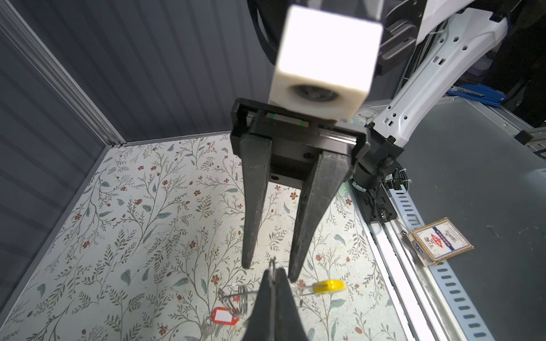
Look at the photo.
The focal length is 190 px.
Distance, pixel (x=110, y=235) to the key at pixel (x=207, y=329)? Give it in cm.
About 30.9 cm
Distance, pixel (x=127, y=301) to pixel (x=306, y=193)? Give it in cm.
About 42.9 cm
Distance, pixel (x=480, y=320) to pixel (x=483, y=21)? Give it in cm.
About 42.3 cm
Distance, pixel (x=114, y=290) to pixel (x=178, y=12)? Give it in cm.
About 57.8 cm
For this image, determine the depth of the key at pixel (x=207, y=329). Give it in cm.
About 32.6 cm
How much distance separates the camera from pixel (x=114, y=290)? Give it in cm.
About 37.1 cm
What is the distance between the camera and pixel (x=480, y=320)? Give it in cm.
About 31.0 cm
